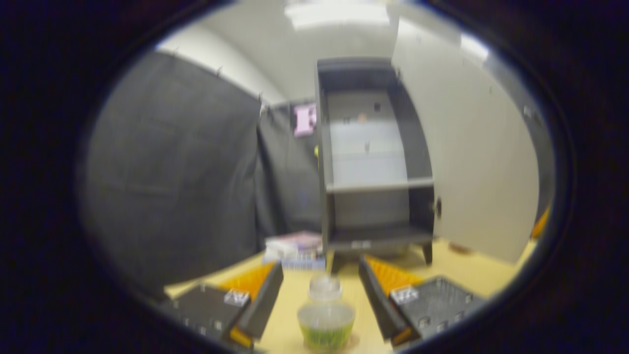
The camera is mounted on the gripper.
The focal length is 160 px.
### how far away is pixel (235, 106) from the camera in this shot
109.5 centimetres

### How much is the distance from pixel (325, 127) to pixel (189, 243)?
97.3 centimetres

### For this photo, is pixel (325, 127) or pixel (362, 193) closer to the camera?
pixel (325, 127)

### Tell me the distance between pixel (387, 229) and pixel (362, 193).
22.6 centimetres

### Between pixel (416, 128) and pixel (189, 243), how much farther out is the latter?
10.8 centimetres

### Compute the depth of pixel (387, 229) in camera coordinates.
59.5 centimetres

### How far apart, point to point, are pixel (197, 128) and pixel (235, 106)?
47.9 centimetres

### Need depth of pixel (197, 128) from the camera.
75.8 centimetres

